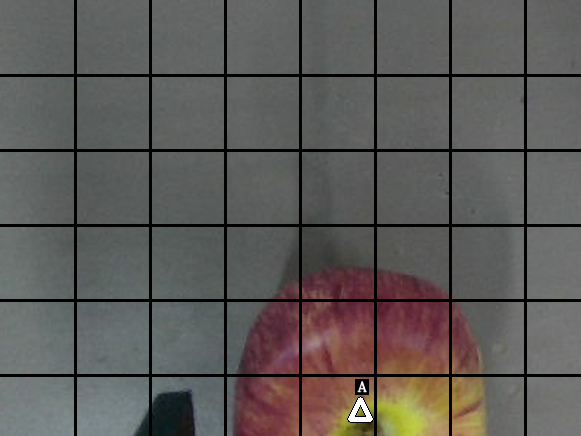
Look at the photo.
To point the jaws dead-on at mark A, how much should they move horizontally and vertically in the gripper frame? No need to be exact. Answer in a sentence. The move is 1 centimetre left and 1 centimetre up.
